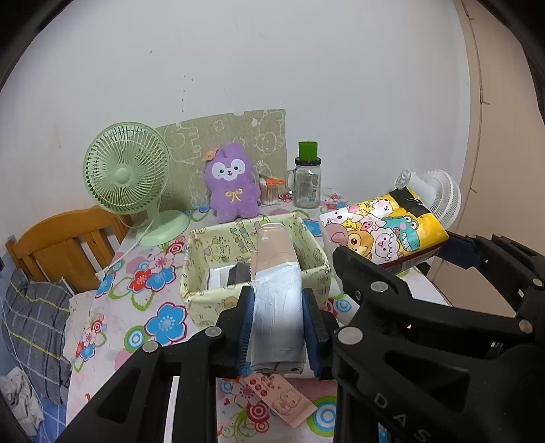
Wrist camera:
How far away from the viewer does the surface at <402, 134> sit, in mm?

About 670 mm.

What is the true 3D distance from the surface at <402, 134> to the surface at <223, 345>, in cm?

About 93.8 cm.

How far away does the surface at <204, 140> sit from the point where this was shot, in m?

About 0.553 m.

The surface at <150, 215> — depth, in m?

About 0.505 m.

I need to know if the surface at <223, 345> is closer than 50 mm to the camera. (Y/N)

N.

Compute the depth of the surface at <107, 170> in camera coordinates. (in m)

About 0.319 m.

